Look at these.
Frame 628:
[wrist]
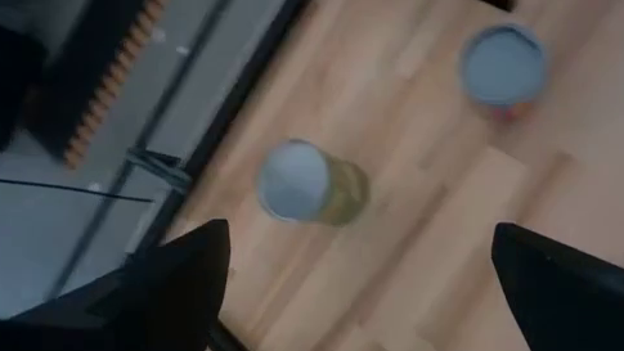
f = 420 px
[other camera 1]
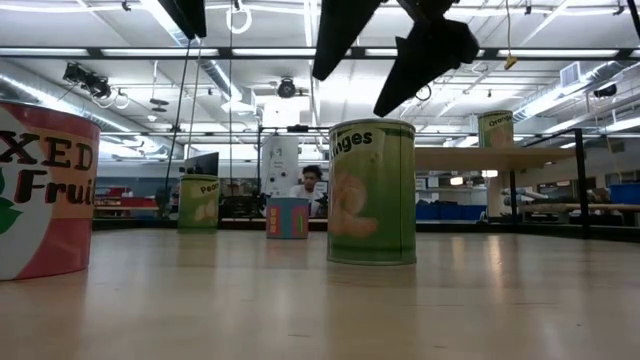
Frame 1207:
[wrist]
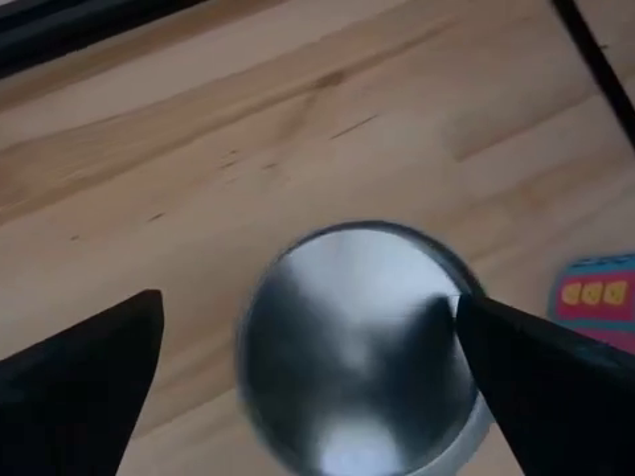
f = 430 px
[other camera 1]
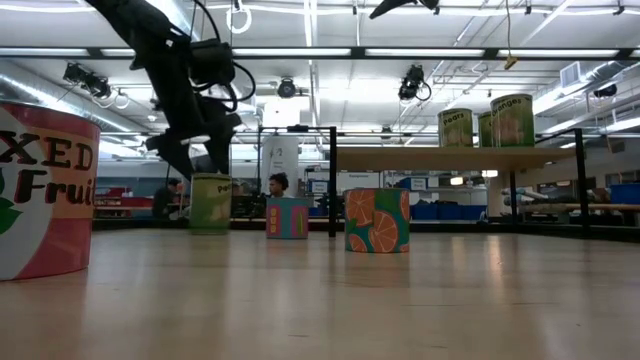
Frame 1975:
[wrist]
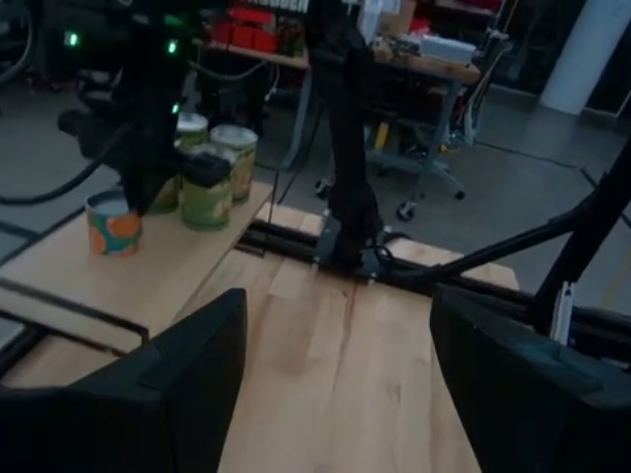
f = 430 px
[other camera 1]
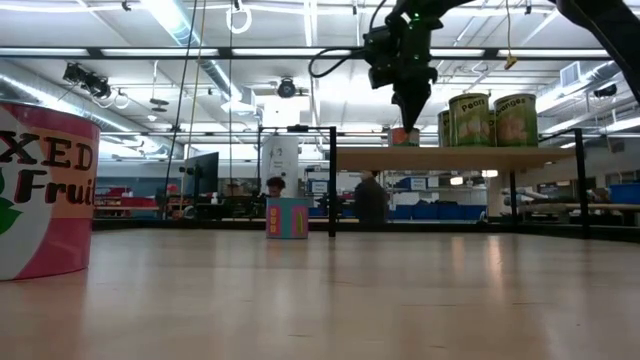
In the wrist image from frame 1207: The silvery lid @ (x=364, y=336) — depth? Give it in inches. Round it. 4 inches
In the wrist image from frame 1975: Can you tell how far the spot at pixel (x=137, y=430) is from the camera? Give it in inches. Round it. 2 inches
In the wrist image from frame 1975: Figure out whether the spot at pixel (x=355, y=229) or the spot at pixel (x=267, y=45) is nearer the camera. the spot at pixel (x=355, y=229)
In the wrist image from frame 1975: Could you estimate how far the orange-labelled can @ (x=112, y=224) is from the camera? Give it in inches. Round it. 19 inches
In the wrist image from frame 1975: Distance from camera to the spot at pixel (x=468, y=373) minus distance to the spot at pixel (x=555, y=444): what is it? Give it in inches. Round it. 1 inch
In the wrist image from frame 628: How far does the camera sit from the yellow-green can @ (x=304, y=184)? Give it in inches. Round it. 13 inches
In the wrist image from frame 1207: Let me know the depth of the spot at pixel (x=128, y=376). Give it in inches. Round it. 3 inches
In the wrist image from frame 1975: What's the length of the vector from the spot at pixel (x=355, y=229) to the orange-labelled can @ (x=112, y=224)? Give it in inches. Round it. 16 inches
